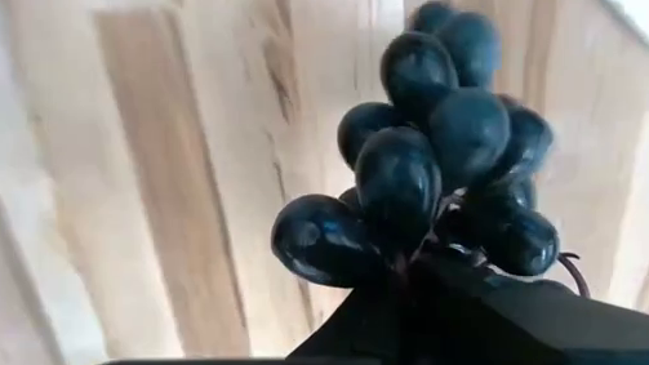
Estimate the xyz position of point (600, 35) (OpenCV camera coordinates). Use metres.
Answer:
(0.098, -0.053, 0.141)

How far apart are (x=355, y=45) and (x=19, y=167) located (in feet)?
0.608

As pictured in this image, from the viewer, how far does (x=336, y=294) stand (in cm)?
20.9

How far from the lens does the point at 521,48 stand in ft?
0.491

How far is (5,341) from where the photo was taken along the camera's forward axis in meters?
0.287

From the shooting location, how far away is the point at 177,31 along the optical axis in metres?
0.182

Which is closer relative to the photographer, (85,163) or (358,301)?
(358,301)

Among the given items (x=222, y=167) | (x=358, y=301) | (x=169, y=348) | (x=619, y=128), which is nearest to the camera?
(x=358, y=301)

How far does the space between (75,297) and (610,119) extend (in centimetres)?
29.0

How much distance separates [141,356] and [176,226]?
0.101 meters

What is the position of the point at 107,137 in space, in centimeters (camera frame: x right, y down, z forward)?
(-10.2, -2.1, 20.9)

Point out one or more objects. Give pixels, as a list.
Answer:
- dark grapes [441,147]

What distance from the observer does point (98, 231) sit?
23.2cm

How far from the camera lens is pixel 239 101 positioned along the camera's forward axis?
0.610 feet

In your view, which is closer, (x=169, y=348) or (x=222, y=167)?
(x=222, y=167)

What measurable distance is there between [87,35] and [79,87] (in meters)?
0.024

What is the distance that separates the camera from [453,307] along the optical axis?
0.069 metres

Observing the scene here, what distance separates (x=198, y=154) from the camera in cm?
20.0
